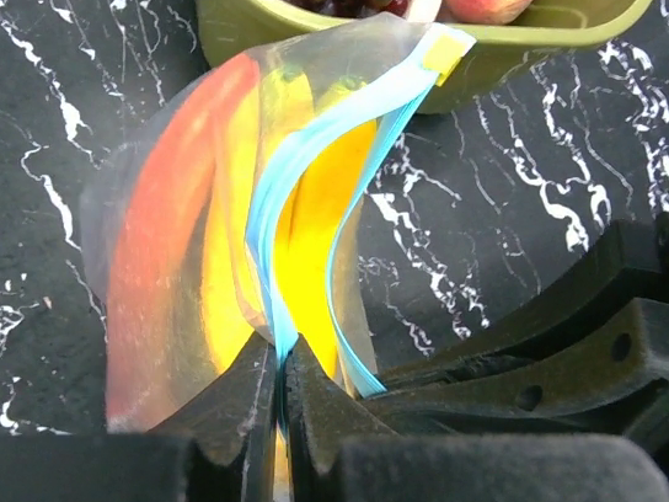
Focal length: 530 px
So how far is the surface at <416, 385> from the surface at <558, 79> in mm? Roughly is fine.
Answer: 413 millimeters
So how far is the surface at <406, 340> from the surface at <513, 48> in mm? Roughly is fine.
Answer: 228 millimeters
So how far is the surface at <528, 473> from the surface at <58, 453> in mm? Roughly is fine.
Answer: 29 millimeters
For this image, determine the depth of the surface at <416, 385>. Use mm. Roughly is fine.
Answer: 198 millimeters
